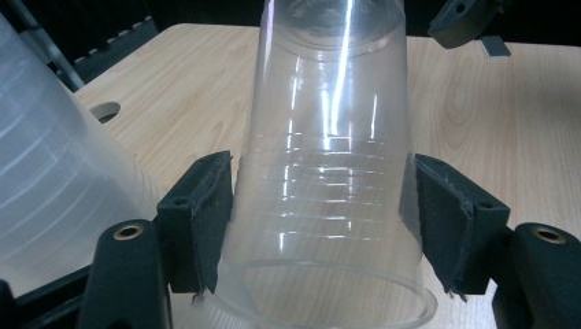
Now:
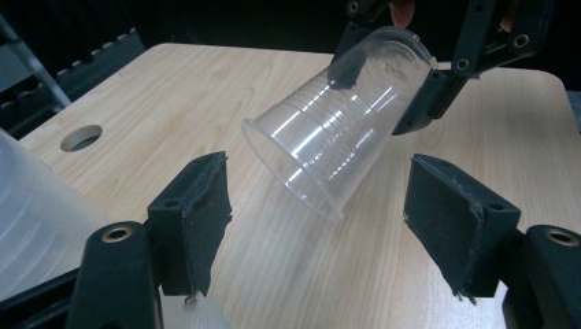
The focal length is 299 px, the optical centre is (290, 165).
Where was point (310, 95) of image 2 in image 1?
moved
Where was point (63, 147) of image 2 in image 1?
hidden
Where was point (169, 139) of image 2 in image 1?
[187, 115]
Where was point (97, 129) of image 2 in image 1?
[115, 106]
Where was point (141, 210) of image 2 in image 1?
[160, 184]
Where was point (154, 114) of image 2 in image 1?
[171, 91]
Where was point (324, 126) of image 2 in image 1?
moved
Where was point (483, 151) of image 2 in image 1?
[514, 128]
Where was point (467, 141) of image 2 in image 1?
[498, 119]
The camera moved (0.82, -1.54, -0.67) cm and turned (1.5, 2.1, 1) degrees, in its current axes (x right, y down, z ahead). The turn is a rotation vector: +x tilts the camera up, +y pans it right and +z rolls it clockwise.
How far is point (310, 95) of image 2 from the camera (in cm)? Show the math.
In image 1: it moved, so can't triangulate
Depth ≈ 13.8 cm
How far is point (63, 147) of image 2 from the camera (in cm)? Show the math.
In image 1: hidden, so can't triangulate
Depth ≈ 36.2 cm
